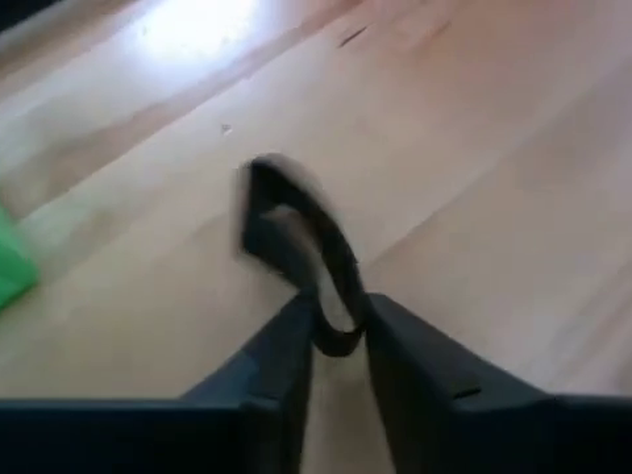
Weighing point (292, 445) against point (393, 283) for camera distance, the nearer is point (292, 445).
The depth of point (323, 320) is 4 inches.
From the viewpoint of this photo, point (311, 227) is 5 inches away.
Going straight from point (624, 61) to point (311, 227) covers 5 inches.
